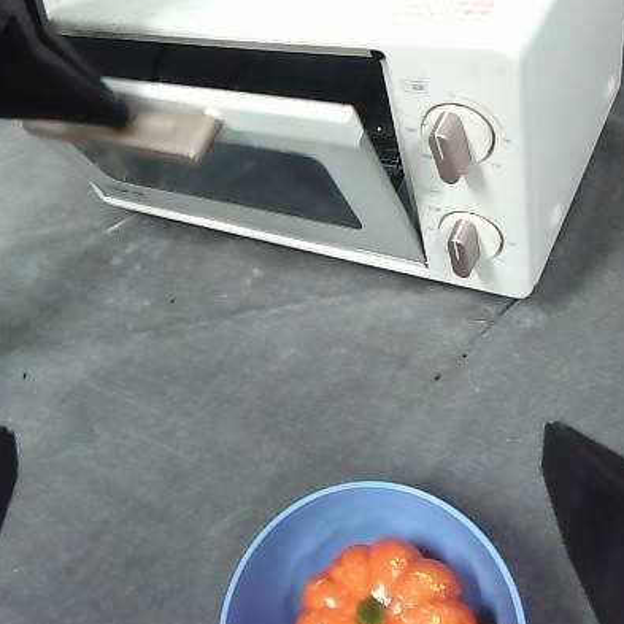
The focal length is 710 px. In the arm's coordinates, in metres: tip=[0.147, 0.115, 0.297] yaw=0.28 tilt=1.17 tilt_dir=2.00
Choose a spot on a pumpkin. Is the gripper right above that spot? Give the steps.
Pumpkin: pixel (386, 604)
Going straight down, the gripper lands: below the picture
Error right in the picture ~ -0.026 m
Error up in the picture ~ 0.054 m
Picture right, in the arm's axes = (cos(yaw), sin(yaw)) = (cos(0.28), sin(0.28)) = (0.961, 0.276)
Picture up, in the arm's axes = (-sin(yaw), cos(yaw)) = (-0.276, 0.961)
Move = error right * picture right + error up * picture up = -0.026 * (0.961, 0.276) + 0.054 * (-0.276, 0.961) = (-0.040, 0.045) m
New position = tip + move = (0.147, 0.115) + (-0.040, 0.045) = (0.107, 0.160) m
Distance to move = sqrt((-0.040)**2 + 0.045**2) = 0.060 m
Lined up (within 0.02 m)? 0.060 >= 0.02, so no
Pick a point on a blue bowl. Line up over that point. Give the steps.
Blue bowl: pixel (334, 518)
Going straight down, the gripper lands: below the picture
Error right in the picture ~ -0.051 m
Error up in the picture ~ 0.104 m
Picture right, in the arm's axes = (cos(yaw), sin(yaw)) = (cos(0.28), sin(0.28)) = (0.961, 0.276)
Picture up, in the arm's axes = (-sin(yaw), cos(yaw)) = (-0.276, 0.961)
Move = error right * picture right + error up * picture up = -0.051 * (0.961, 0.276) + 0.104 * (-0.276, 0.961) = (-0.078, 0.086) m
New position = tip + move = (0.147, 0.115) + (-0.078, 0.086) = (0.069, 0.201) m
Distance to move = sqrt((-0.078)**2 + 0.086**2) = 0.116 m
Lined up before moving (within 0.02 m)? 0.116 >= 0.02, so no
